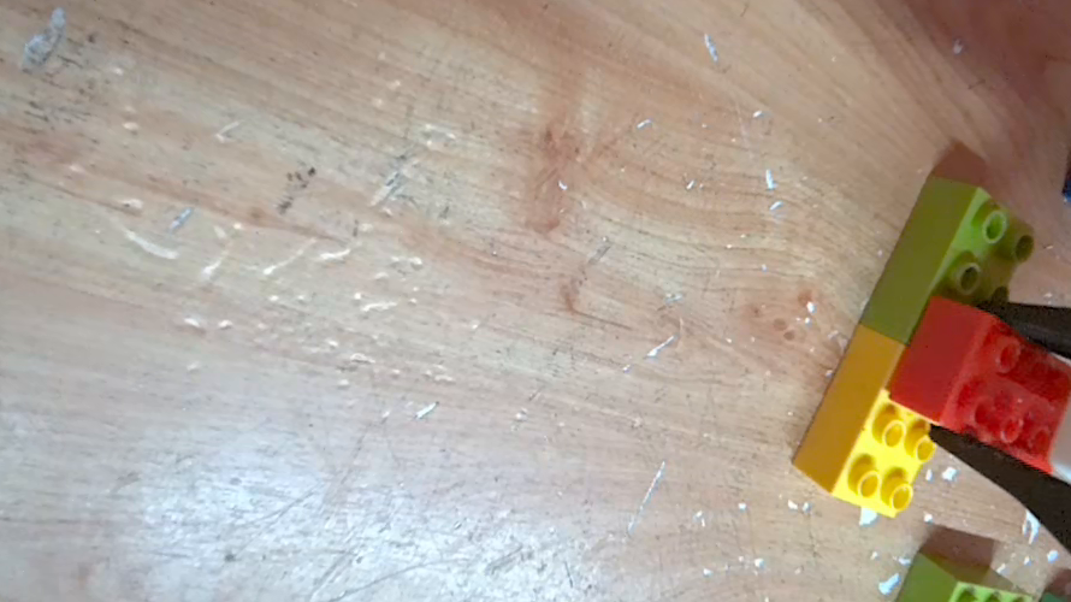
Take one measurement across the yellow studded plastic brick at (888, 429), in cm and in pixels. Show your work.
True span ≈ 4.0 cm
Edge pixels: (823, 398), (934, 451)
Span in pixels = √((934 − 823)² + (451 − 398)²) = 123 px
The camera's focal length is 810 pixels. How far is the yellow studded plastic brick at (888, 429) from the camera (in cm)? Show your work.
Depth = focal length × true span / span in pixels = 810 × 4.0 / 123 = 26.3 cm
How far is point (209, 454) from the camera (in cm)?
18.1
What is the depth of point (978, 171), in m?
0.264
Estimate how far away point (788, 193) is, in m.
0.232
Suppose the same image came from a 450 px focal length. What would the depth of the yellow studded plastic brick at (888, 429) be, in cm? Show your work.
Depth = focal length × true span / span in pixels = 450 × 4.0 / 123 = 14.6 cm
